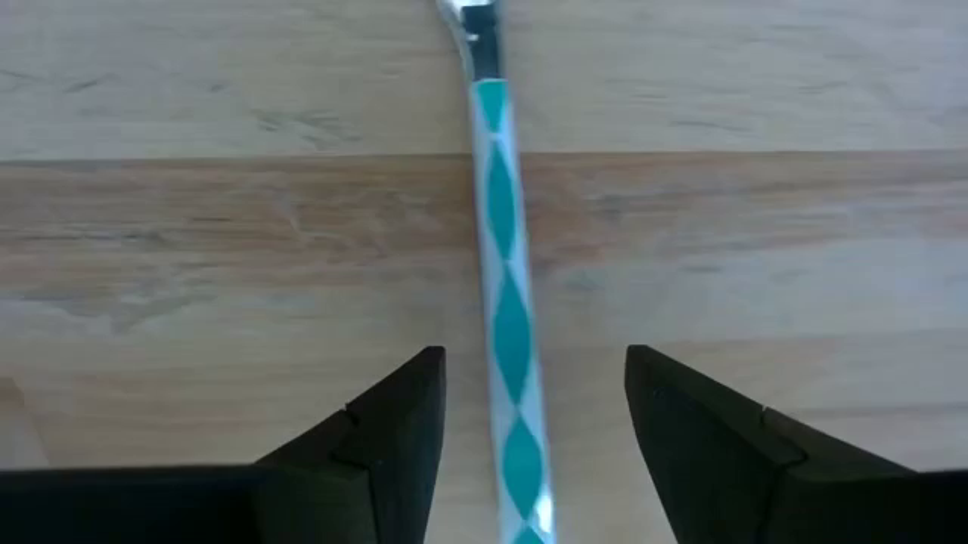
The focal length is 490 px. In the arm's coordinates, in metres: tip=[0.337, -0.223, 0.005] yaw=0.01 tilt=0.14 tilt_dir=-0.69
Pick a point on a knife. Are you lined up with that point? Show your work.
Knife: pixel (507, 302)
Spot straight below the gripper: (528, 346)
Error right in the image: about -0.005 m
Error up in the image: about 0.011 m
Image right, in the arm's axes = (cos(yaw), sin(yaw)) = (cos(0.01), sin(0.01)) = (1.000, 0.010)
Image up, in the arm's axes = (-sin(yaw), cos(yaw)) = (-0.010, 1.000)
Move = error right * image right + error up * image up = -0.005 * (1.000, 0.010) + 0.011 * (-0.010, 1.000) = (-0.005, 0.011) m
Target = tip + move = (0.337, -0.223) + (-0.005, 0.011) = (0.332, -0.212) m
Distance to move = sqrt((-0.005)^2 + 0.011^2) = 0.012 m
Lined up (within 0.02 m)? 0.012 < 0.02, so yes
